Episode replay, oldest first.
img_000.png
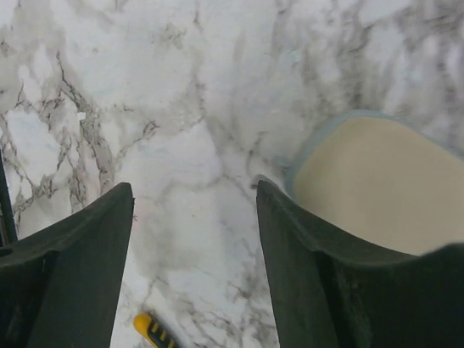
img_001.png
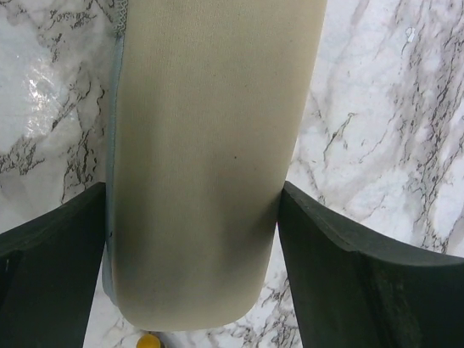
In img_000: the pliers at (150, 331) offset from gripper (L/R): 37 mm to the left
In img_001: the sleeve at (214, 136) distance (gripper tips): 38 mm
